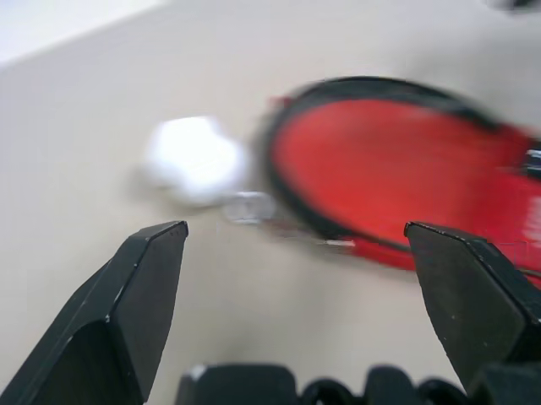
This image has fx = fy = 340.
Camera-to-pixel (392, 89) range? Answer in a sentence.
The distance from the camera to pixel (392, 89) is 11.5 inches.
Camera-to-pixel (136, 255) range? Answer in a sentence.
The distance from the camera to pixel (136, 255) is 2.8 inches.
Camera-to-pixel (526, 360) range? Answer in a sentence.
The distance from the camera to pixel (526, 360) is 2.4 inches.
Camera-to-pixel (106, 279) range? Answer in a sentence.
The distance from the camera to pixel (106, 279) is 2.6 inches.
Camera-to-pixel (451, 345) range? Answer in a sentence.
The distance from the camera to pixel (451, 345) is 3.1 inches.
